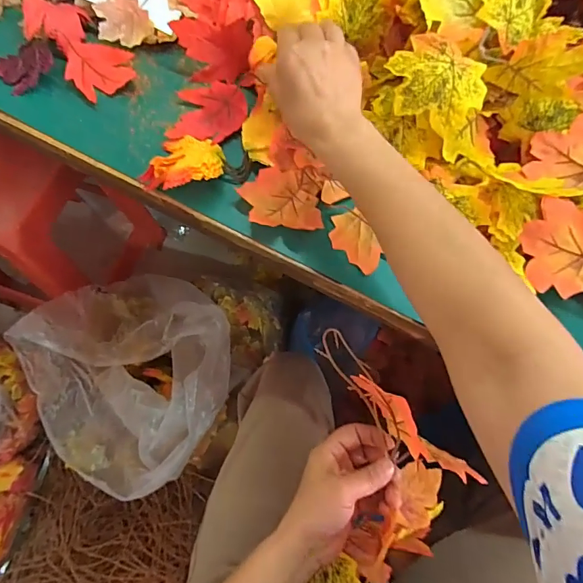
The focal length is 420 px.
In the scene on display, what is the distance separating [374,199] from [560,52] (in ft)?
0.76

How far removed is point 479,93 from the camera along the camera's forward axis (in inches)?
14.98

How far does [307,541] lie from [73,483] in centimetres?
76.7

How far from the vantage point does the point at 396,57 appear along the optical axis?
38.4 centimetres

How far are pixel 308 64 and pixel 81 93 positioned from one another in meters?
0.30

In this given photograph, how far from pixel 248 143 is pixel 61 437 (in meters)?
0.64

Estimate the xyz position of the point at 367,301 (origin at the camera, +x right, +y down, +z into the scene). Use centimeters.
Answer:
(7.6, 0.8, 42.3)

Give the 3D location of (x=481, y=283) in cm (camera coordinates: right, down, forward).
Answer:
(12.1, -0.6, 27.2)

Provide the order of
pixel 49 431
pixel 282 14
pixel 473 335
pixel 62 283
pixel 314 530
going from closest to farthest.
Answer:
pixel 473 335 < pixel 314 530 < pixel 282 14 < pixel 49 431 < pixel 62 283

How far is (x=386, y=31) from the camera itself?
45.8 centimetres

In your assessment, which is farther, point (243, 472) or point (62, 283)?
point (62, 283)

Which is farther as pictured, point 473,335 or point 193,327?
point 193,327

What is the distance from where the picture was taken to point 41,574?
34.09 inches

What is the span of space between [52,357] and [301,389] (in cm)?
49.9

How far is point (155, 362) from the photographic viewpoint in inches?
35.27

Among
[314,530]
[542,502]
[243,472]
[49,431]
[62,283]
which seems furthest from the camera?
[62,283]

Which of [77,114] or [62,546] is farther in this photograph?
[62,546]

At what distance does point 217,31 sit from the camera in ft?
1.55

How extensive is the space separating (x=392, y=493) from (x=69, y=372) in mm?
654

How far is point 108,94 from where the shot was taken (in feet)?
1.60

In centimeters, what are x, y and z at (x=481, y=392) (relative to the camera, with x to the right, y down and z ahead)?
(11.9, 6.2, 27.2)

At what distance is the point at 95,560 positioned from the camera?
0.85 metres

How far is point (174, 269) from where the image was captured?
49.24 inches
